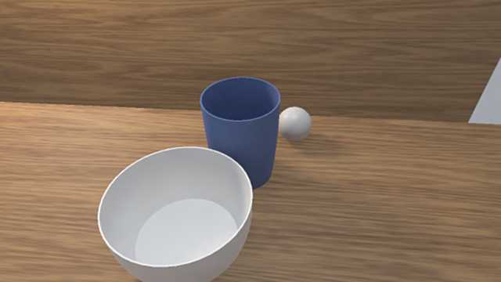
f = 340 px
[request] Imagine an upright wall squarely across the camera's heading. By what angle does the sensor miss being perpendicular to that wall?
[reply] ~50°
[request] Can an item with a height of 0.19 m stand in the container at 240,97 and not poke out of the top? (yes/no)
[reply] No
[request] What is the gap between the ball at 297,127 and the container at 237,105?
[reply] ~0.04 m
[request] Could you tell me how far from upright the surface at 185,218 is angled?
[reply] ~90°
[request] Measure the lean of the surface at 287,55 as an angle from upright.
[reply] ~0°
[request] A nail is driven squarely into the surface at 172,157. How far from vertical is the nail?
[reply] ~88°
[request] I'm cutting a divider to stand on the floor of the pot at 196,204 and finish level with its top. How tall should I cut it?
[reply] ~0.08 m
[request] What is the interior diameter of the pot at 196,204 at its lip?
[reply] ~0.16 m
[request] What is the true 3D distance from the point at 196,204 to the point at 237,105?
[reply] ~0.15 m
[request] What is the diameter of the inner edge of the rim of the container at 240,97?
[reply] ~0.10 m
